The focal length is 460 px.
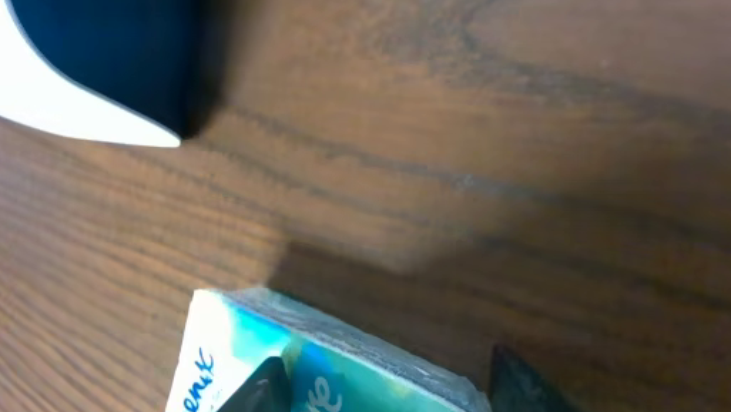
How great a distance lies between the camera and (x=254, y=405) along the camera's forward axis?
0.071m

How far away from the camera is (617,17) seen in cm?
9.2

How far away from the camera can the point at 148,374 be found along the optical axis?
156 millimetres

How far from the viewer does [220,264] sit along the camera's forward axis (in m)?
0.143

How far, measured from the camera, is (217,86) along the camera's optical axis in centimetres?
14.9

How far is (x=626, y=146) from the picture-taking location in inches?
3.53

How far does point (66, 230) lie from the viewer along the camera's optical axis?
0.611ft

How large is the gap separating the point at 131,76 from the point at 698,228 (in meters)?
0.139

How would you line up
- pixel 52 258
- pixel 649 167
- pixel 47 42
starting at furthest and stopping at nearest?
pixel 52 258
pixel 47 42
pixel 649 167

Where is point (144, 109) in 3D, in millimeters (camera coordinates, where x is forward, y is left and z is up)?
(133, 62, 27)

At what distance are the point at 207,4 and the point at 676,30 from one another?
132 mm

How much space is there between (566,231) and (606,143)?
19 mm

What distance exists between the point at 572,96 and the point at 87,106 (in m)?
0.121

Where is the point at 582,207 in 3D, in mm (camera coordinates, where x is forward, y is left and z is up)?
(93, -44, 0)

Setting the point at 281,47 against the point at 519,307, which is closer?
the point at 519,307

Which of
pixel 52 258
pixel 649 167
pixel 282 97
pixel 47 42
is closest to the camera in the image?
pixel 649 167

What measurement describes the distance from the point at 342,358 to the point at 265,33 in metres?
0.099

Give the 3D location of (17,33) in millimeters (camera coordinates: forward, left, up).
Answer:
(104, 76, 38)

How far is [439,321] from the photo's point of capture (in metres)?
0.106

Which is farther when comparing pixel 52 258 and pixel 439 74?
pixel 52 258

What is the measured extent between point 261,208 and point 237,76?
0.043 meters

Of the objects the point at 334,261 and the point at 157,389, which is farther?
the point at 157,389

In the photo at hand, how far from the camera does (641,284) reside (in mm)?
87
